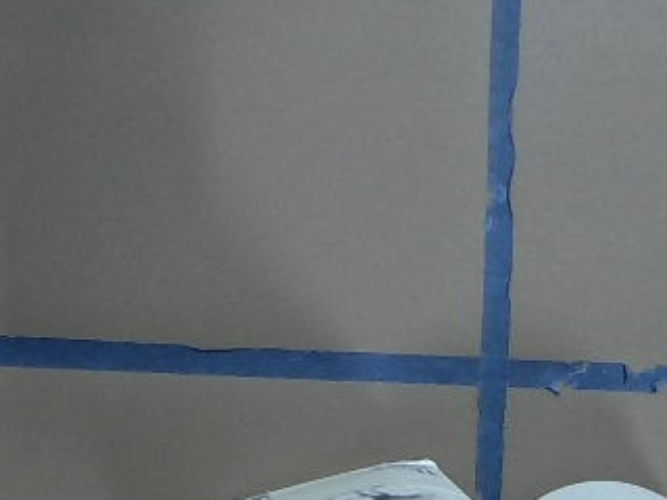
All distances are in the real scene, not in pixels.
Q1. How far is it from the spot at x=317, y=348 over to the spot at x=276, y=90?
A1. Roughly 8.7 centimeters

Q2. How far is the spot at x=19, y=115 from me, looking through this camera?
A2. Roughly 31.6 centimeters

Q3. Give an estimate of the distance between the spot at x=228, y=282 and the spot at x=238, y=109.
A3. Roughly 5.7 centimeters

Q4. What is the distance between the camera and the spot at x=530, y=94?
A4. Roughly 33.5 centimeters

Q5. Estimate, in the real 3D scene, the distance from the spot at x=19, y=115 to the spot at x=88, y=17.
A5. Roughly 3.9 centimeters

